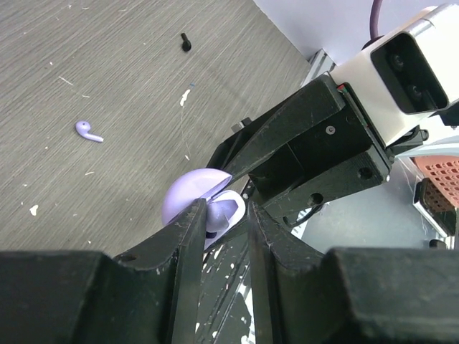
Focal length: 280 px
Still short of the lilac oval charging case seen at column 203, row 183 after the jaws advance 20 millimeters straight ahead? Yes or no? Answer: No.
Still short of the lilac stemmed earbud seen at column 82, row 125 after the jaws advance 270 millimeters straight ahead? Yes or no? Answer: No.
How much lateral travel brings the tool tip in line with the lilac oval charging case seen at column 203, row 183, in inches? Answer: Maybe 0.5 inches to the left.
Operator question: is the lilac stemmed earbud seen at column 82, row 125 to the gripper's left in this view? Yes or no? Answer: Yes.
